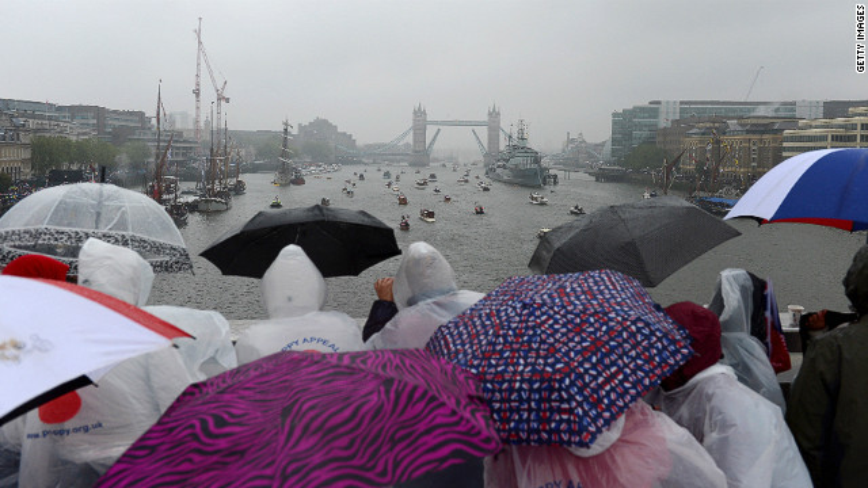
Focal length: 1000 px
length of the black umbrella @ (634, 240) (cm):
87.0
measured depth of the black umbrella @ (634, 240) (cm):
418.4
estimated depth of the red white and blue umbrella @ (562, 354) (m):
3.978
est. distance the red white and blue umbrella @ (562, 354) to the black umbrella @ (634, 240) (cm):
59.6
